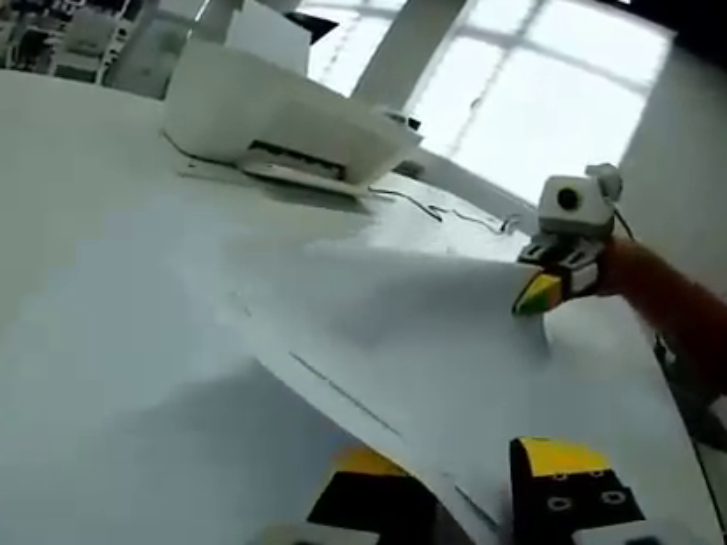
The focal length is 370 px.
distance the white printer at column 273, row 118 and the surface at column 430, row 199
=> Around 0.80 m.
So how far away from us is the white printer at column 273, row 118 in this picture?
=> Around 0.47 m.
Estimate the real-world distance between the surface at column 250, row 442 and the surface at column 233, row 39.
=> Around 0.70 m.
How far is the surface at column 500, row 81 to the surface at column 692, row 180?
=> Around 1.62 m.
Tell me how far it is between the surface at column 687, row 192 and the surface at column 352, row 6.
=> Around 3.69 m.
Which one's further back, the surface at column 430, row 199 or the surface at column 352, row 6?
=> The surface at column 352, row 6.
